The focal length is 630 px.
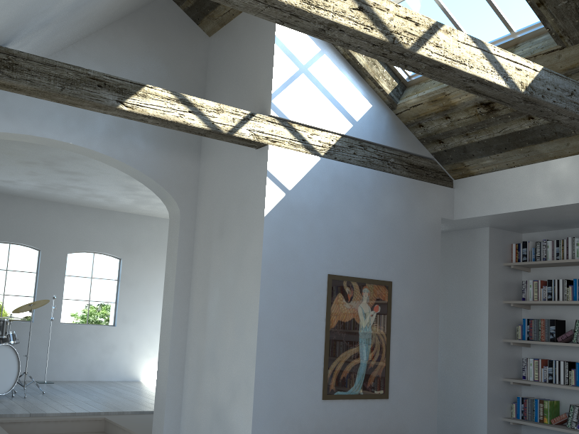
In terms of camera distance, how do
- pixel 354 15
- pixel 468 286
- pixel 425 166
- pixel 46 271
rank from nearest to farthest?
pixel 354 15
pixel 425 166
pixel 468 286
pixel 46 271

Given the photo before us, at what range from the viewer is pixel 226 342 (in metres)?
5.30

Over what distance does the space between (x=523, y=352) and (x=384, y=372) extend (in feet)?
6.43

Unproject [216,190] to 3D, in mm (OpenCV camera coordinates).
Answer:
(-683, -251, 5861)

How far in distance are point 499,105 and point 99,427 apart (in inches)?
211

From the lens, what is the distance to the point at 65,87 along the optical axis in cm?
429

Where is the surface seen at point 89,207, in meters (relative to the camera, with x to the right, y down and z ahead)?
(-3.44, -0.17, 10.73)

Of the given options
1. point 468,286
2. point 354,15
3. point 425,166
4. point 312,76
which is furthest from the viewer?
point 468,286

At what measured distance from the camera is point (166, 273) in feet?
20.1

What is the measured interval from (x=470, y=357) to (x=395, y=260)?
158 centimetres

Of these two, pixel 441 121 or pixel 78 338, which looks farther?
pixel 78 338

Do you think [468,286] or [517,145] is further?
[468,286]

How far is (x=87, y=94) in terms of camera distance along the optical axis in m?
4.38

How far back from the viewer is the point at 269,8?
2995mm

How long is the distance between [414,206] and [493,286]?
1.34 m

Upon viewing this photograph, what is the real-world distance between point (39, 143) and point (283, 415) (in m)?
3.20

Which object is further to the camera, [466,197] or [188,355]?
[466,197]

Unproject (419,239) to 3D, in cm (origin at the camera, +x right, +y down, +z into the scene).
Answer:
(123, 22, 605)

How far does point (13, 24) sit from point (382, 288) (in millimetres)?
3640

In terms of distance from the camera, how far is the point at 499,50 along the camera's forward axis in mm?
3803

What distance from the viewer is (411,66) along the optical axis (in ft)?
11.8

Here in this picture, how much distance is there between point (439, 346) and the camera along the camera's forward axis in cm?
695

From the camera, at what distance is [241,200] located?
5439 millimetres
